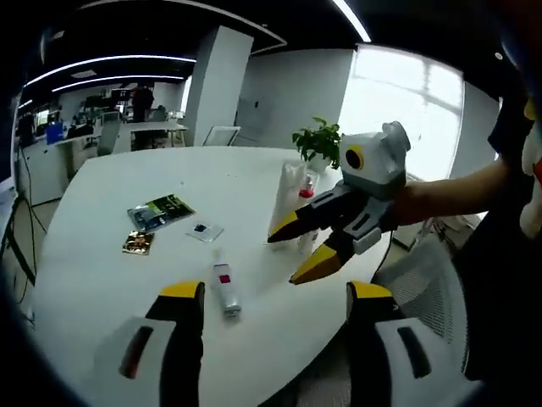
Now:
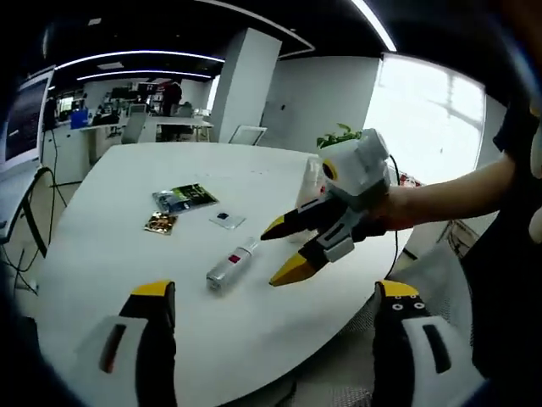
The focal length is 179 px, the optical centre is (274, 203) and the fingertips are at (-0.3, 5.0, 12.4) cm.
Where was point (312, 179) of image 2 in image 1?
[288, 185]
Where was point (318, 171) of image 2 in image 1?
[294, 176]
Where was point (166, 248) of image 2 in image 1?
[145, 270]
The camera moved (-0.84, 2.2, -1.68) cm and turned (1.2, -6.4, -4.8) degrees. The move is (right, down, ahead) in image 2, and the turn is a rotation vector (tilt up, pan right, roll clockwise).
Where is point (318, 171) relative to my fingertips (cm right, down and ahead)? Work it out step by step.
Same point in image 1: (294, 176)
Lens distortion: small
Corrected for the turn = (294, 176) rotated by (-1.2, 6.4, 4.8) degrees = (317, 182)
Parallax in y = 182 - 171 = 11 px
Pixels from centre = 182 - 203 = -21 px
Depth = (focal length * move down - pixels from centre * move ahead) / parallax = (179 * 2.2 - (-21) * (-1.68)) / 11 = (393.8 - 35.28) / 11 = 358.52 / 11 = 32.6 cm
Right of the camera ≈ 8.2 cm
Down from the camera ≈ -5.9 cm
Offset = (right, down, depth) - fingertips = (8.2, -5.9, 32.6) - (-0.3, 5.0, 12.4) = (8.5, -10.9, 20.2) cm
Is that point where the fingertips would close? no
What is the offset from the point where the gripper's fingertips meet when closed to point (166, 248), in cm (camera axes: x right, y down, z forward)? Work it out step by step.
Same point in image 1: (145, 270)
Lens distortion: too large to triangulate
Depth ≈ 27.2 cm
Right of the camera ≈ -19.4 cm
Down from the camera ≈ 8.2 cm
Offset = (right, down, depth) - fingertips = (-19.4, 8.2, 27.2) - (-0.3, 5.0, 12.4) = (-19.1, 3.2, 14.8) cm
Is that point where the fingertips would close? no
